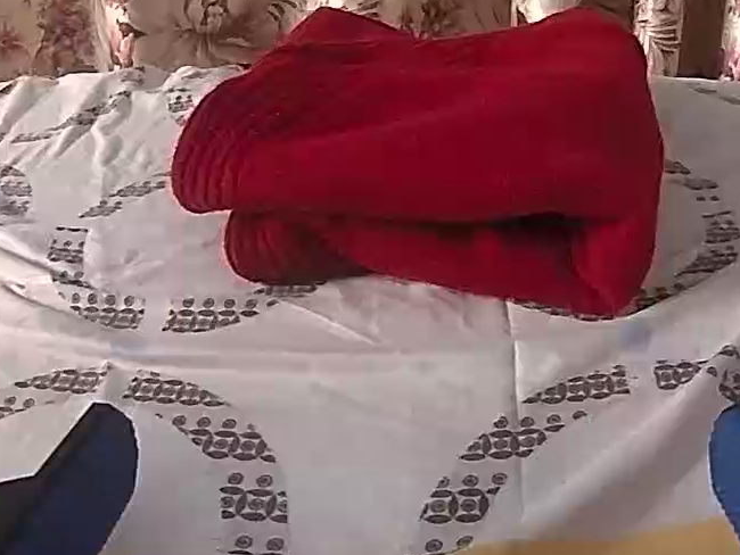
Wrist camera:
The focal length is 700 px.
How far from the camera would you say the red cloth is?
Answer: 28.2cm
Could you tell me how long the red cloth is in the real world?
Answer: 21.2cm
